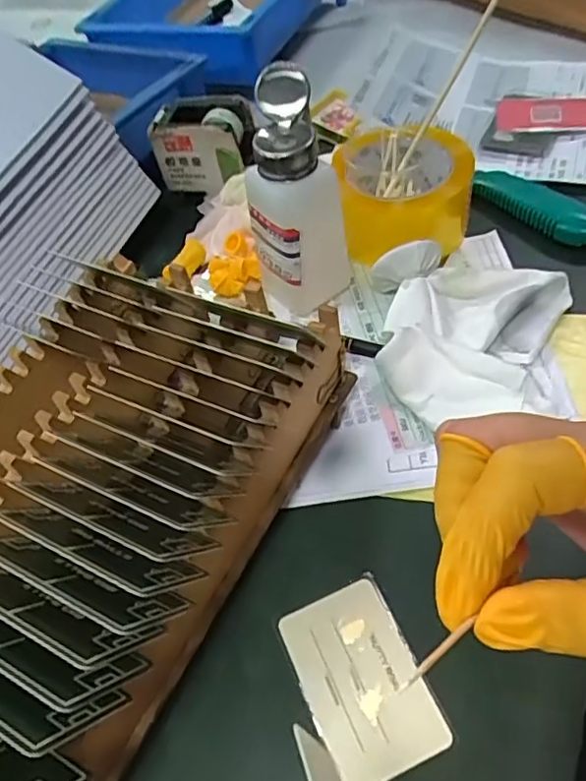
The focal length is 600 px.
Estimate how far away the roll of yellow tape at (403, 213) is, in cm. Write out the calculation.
Edges: (331, 163), (475, 163)
Actual size ≈ 11.1 cm
Size in the image = 475 − 331 = 144 px
Distance = focal length × actual size / size in the image = 600 × 11.1 / 144 = 46.2 cm
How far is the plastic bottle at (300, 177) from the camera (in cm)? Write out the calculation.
Edges: (271, 63), (312, 312)
Actual size ≈ 16.9 cm
Size in the image = √((312 − 271)² + (312 − 63)²) = 252 px
Distance = focal length × actual size / size in the image = 600 × 16.9 / 252 = 40.2 cm
